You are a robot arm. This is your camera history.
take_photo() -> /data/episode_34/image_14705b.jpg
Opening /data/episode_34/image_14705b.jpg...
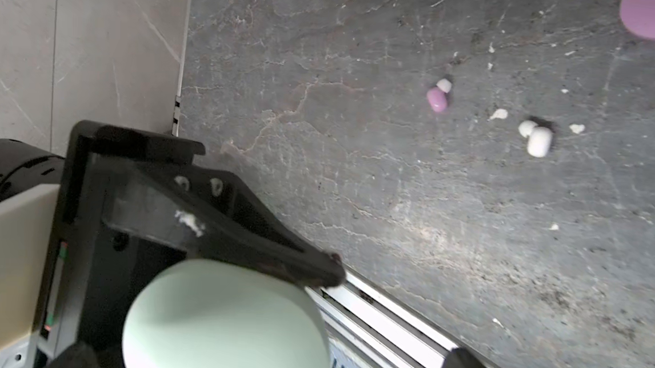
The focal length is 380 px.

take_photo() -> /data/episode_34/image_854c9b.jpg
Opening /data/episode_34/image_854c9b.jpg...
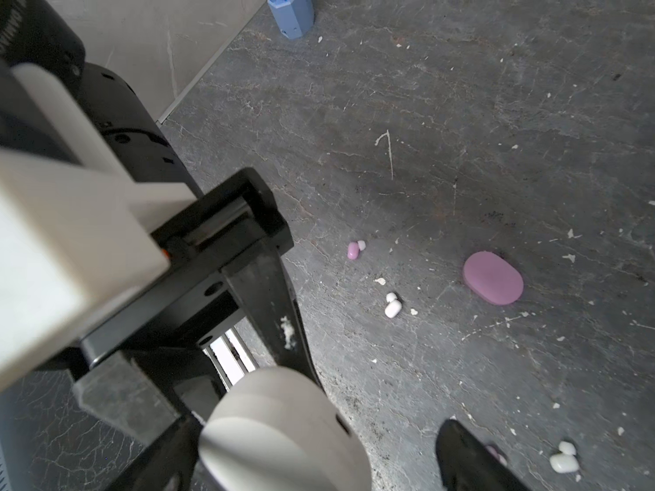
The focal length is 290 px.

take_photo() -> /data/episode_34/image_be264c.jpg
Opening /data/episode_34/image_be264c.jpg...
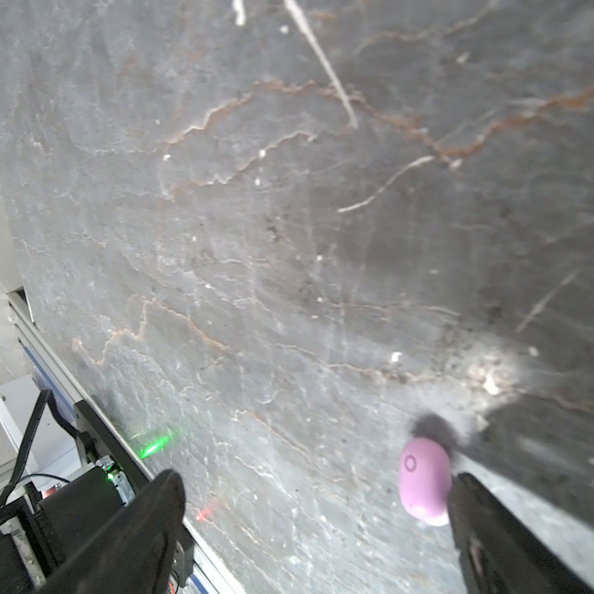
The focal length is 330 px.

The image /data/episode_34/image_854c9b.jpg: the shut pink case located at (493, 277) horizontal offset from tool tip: Right: 19 cm.
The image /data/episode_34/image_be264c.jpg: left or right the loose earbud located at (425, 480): Right.
